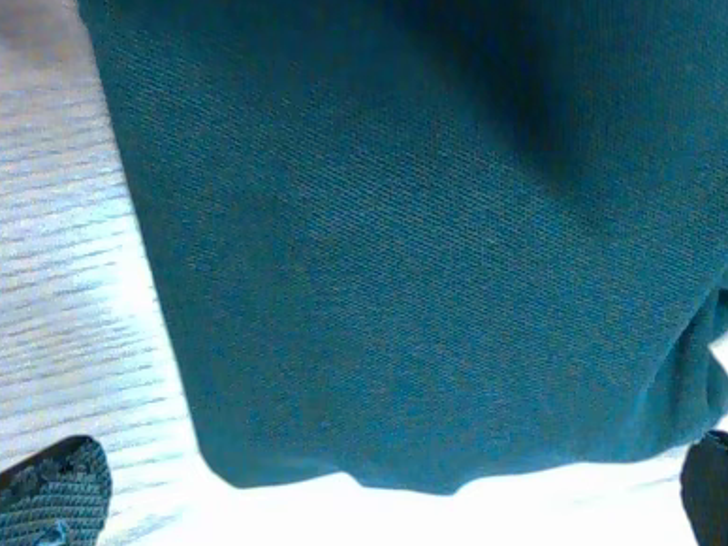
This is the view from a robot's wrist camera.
[request] Between the point at (713,217) and the point at (373,477), how far is it?
a: 7 centimeters
b: 13 centimeters
[reply] b
[request] distance camera the point at (373,477)
a: 36 centimeters
b: 21 centimeters
c: 62 centimeters
d: 107 centimeters
[reply] b
[request] Is the point at (271,364) out past 40 centimeters from the camera?
a: No
b: Yes
[reply] a
[request] Depth check: which is nearer the camera, the point at (456,458) or the point at (713,217)?
a: the point at (456,458)
b: the point at (713,217)
[reply] b
[request] which of the point at (333,509) and the point at (540,174) does the camera see from farther away
a: the point at (540,174)
b: the point at (333,509)
[reply] b
[request] The point at (617,209) — depth?
a: 16 centimeters
b: 5 centimeters
c: 9 centimeters
[reply] a
[request] If you stretched a string from the point at (333,509) straight to the point at (540,174), how long would it be?
a: 4 centimeters
b: 15 centimeters
c: 10 centimeters
d: 6 centimeters
[reply] b
